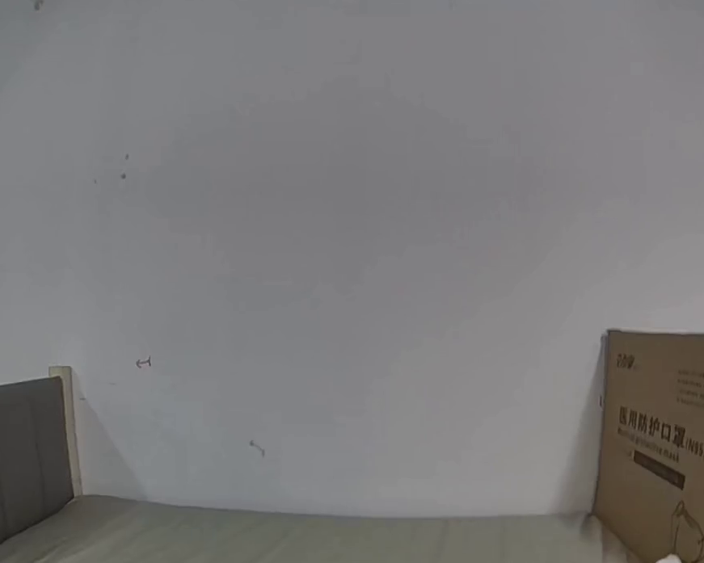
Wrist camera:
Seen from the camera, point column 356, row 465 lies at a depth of 110 centimeters.
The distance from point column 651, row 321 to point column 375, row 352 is 76 centimeters.
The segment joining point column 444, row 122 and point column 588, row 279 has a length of 56 centimeters.
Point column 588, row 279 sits 110 centimeters from the camera.
